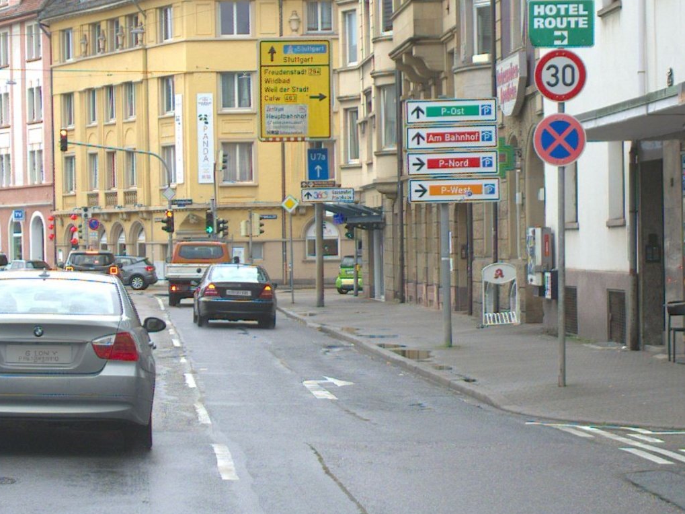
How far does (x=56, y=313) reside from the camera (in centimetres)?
1663

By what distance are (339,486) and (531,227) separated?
31383mm

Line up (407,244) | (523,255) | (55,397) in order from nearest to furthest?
(55,397) → (523,255) → (407,244)

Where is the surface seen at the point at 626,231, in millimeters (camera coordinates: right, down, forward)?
(4442, -396, 36298)

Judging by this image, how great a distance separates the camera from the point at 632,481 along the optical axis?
622 inches

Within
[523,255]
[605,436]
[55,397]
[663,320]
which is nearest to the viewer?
[55,397]

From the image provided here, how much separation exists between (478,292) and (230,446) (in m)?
36.5

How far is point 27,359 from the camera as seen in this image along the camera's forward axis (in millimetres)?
16614

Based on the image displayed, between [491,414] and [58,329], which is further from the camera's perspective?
[491,414]

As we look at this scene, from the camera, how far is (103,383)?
1656cm

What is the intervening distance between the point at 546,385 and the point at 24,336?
10816 mm

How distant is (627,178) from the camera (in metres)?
36.1

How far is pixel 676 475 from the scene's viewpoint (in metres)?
16.2

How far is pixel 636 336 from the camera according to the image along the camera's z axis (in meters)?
36.0

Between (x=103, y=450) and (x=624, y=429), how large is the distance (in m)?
5.75

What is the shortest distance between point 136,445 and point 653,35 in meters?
18.5

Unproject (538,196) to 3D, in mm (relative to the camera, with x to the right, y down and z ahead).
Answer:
(3893, -1191, 46076)

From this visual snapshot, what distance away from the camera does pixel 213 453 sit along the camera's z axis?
56.4 ft

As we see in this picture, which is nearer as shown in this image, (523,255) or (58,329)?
(58,329)

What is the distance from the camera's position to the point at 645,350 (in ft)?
108

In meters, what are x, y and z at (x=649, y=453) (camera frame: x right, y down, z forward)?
(2.40, 1.52, 18.15)

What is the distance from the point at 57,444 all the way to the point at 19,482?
1.59 meters

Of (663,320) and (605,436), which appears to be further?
(663,320)
